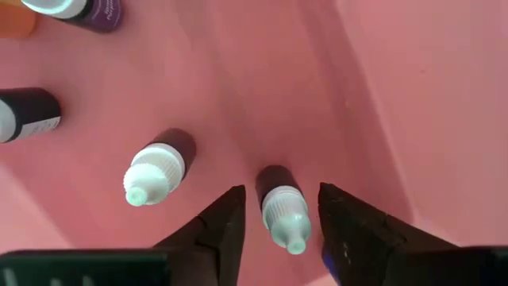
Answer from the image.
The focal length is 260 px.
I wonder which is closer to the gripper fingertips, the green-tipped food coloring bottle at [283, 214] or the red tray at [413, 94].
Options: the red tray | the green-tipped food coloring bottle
the green-tipped food coloring bottle
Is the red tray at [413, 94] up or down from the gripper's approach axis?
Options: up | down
up
